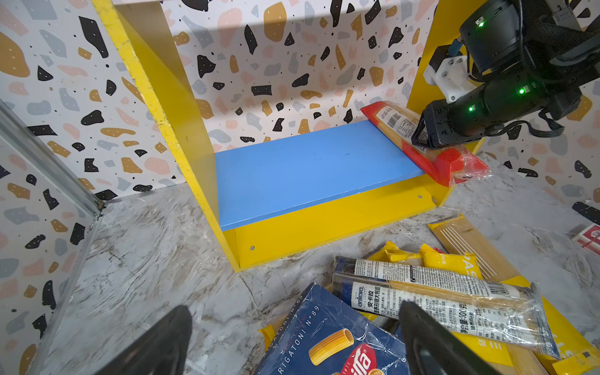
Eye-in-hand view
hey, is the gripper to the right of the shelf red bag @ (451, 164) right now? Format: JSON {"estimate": false}
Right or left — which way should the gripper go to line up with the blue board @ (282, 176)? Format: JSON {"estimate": "left"}
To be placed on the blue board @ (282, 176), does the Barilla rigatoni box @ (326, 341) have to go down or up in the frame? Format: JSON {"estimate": "up"}
